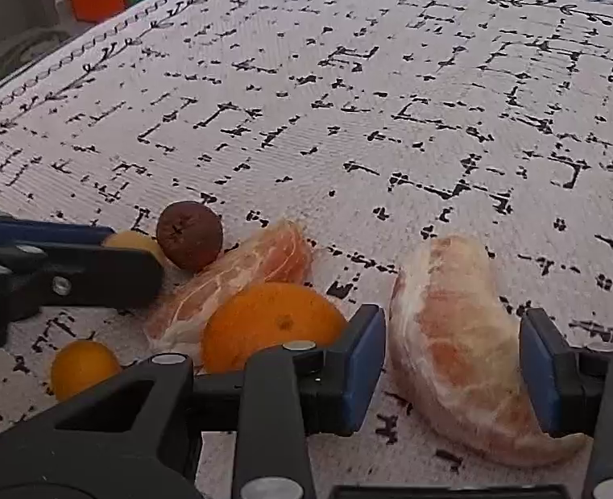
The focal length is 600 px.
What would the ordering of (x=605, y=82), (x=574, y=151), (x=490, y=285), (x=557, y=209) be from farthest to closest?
(x=605, y=82), (x=574, y=151), (x=557, y=209), (x=490, y=285)

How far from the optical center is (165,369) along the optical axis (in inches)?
3.68

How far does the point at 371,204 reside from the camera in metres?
0.233

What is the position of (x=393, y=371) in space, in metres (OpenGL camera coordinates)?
(0.026, -0.038, -0.182)

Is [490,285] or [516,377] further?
[490,285]

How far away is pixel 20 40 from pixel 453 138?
2.735 m

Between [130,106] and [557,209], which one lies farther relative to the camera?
[130,106]

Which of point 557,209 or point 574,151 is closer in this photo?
point 557,209

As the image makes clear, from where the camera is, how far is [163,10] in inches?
16.92

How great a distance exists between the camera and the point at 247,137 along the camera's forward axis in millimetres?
279

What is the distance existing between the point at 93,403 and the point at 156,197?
7.15 inches

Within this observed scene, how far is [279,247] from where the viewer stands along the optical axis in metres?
0.203

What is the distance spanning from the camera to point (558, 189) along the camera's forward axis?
221 millimetres

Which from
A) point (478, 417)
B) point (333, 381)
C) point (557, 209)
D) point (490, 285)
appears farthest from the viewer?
point (557, 209)

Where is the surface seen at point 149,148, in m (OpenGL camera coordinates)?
(-0.078, 0.047, -0.285)

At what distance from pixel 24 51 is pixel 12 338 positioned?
2553 mm

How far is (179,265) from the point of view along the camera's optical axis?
22.1 cm

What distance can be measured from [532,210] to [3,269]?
181 mm

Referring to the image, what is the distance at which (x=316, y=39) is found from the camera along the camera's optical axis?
1.151 ft

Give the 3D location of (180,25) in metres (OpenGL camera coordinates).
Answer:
(-0.095, 0.154, -0.401)

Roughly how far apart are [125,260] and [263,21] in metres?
0.253

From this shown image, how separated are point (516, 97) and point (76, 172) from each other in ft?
0.720

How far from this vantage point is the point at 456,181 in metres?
0.235
